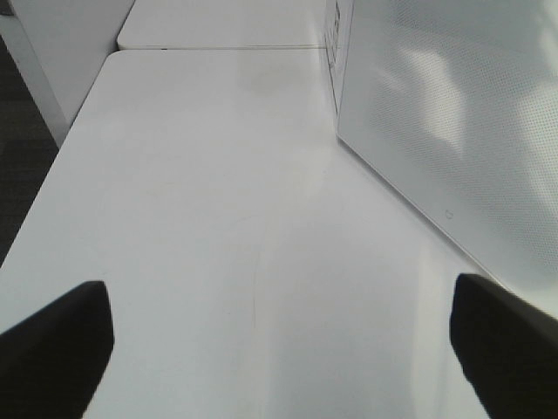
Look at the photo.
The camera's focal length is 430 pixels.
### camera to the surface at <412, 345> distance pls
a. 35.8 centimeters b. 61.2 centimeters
a

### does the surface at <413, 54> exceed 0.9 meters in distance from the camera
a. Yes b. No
b

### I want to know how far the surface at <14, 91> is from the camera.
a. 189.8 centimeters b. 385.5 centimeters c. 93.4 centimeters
a

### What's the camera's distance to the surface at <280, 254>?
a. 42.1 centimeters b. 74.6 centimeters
a

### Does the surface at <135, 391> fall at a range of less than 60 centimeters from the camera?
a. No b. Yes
b

